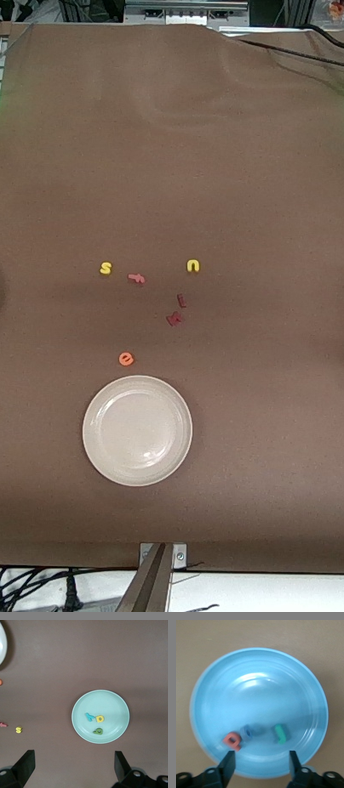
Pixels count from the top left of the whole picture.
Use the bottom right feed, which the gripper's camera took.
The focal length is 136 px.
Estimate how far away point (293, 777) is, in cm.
12.2
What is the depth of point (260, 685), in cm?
20.2
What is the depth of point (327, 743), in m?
0.227
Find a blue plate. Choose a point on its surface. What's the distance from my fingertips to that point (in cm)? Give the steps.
Where the fingertips would meet: pixel (262, 756), depth ≈ 16.4 cm
Blue plate: pixel (258, 686), depth ≈ 20.2 cm
Forward = object depth - fingertip depth = 20.2 - 16.4 = 3.8 cm
Right of the fingertips ≈ -0.7 cm
Down from the fingertips ≈ -9.0 cm
Straight-line distance = sqrt(forward^2 + right^2 + down^2) = sqrt(3.8^2 + (-0.7)^2 + (-9.0)^2) = 9.8 cm
